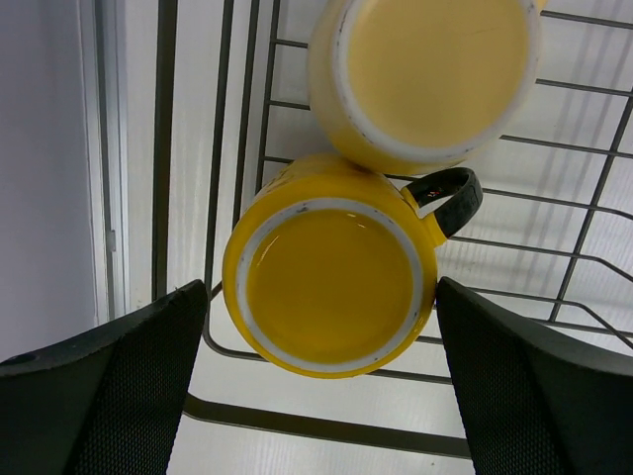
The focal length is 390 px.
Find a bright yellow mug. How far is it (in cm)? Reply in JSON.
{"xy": [330, 269], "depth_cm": 14.1}
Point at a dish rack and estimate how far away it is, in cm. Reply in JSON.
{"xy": [557, 307], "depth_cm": 25.6}
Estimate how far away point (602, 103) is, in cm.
21.7
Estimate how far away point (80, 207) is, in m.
0.28
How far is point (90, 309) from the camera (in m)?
0.31
